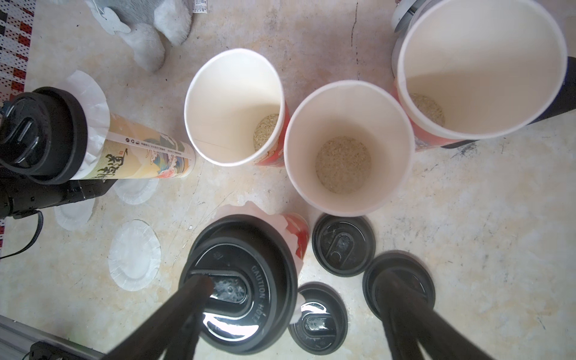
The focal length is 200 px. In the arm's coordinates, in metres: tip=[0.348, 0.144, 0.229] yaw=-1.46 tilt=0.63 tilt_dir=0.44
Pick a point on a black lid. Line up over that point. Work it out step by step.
Black lid: at (343, 236)
Going straight down, the gripper lands at: (322, 234)
Gap right in the picture ≈ 0.028 m
Gap up in the picture ≈ -0.002 m
Picture right, in the arm's axes = (cos(yaw), sin(yaw)) = (cos(-1.46), sin(-1.46)) = (0.111, -0.994)
Picture up, in the arm's axes = (-sin(yaw), cos(yaw)) = (0.994, 0.111)
Move = gap right × picture right + gap up × picture up = 0.028 × (0.111, -0.994) + (-0.002) × (0.994, 0.111) = (0.001, -0.028) m
Target = tip + move = (0.348, 0.144) + (0.001, -0.028) = (0.349, 0.116) m
Distance to move = √(0.001² + (-0.028)²) = 0.028 m
Already lined up (within 0.02 m)? 0.028 ≥ 0.02, so no
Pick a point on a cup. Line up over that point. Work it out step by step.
Cup: at (351, 104)
Going straight down, the gripper lands at: (322, 234)
Gap right in the picture ≈ 0.034 m
Gap up in the picture ≈ 0.112 m
Picture right, in the arm's axes = (cos(yaw), sin(yaw)) = (cos(-1.46), sin(-1.46)) = (0.111, -0.994)
Picture up, in the arm's axes = (-sin(yaw), cos(yaw)) = (0.994, 0.111)
Move = gap right × picture right + gap up × picture up = 0.034 × (0.111, -0.994) + 0.112 × (0.994, 0.111) = (0.115, -0.021) m
Target = tip + move = (0.348, 0.144) + (0.115, -0.021) = (0.463, 0.123) m
Distance to move = √(0.115² + (-0.021)²) = 0.117 m
Already lined up (within 0.02 m)? 0.117 ≥ 0.02, so no
